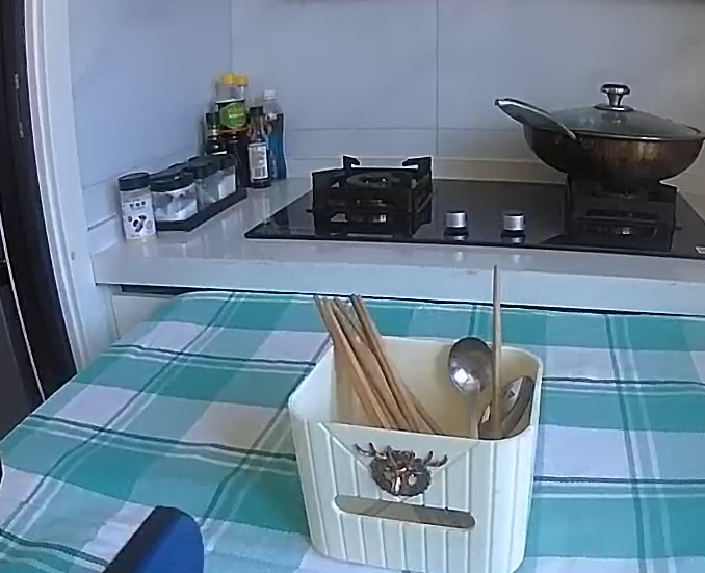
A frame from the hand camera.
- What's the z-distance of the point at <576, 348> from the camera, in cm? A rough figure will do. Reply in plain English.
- The point at <576, 348> sits 70 centimeters from the camera.
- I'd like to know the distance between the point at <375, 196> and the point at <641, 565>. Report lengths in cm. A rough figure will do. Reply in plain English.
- A straight line from the point at <375, 196> to the point at <641, 565> would be 79 centimeters long.
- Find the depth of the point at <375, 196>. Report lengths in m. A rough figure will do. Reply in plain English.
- The point at <375, 196> sits 1.08 meters from the camera.
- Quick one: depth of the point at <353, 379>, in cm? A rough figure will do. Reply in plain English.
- The z-distance from the camera to the point at <353, 379> is 48 centimeters.
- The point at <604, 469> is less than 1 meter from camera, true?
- Yes
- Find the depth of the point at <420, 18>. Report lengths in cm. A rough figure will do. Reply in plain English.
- Measured from the camera, the point at <420, 18> is 125 centimeters away.
